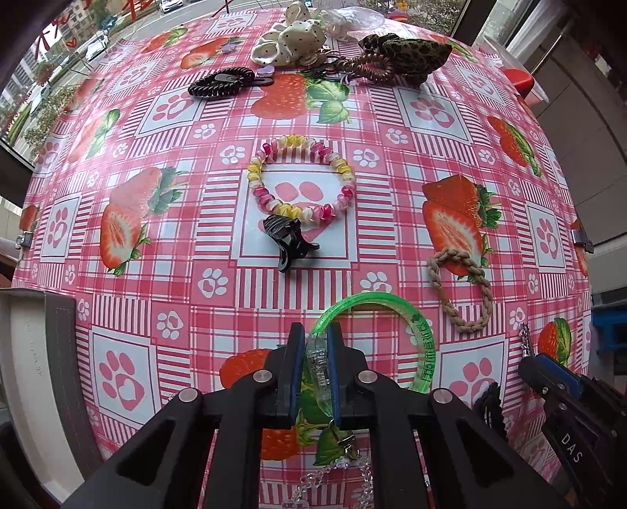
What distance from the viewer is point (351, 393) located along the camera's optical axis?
0.243 feet

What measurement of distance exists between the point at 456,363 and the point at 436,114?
219mm

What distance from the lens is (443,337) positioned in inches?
5.42

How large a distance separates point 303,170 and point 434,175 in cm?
10.1

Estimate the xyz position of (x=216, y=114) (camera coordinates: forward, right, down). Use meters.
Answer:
(0.166, -0.086, -0.133)

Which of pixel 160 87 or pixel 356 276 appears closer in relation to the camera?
pixel 356 276

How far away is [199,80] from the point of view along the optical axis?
16.5 cm

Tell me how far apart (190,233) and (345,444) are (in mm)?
167

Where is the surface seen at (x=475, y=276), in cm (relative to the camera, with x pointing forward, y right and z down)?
(14.3, 11.2, 0.6)

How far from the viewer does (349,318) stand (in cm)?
13.8

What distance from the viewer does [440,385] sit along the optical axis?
0.429 ft

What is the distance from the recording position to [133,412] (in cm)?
11.3

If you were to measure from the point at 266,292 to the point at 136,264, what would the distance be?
98 mm

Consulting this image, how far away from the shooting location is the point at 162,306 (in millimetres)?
131

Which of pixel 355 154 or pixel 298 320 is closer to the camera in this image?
pixel 298 320

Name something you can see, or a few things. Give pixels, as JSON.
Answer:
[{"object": "green bangle", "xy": [425, 349]}, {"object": "beaded bracelet", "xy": [302, 178]}, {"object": "clear plastic hair clip", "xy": [318, 366]}, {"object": "grey jewelry box", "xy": [35, 352]}, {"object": "chain", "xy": [333, 474]}]

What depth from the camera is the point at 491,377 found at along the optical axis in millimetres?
132

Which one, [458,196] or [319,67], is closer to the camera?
[458,196]
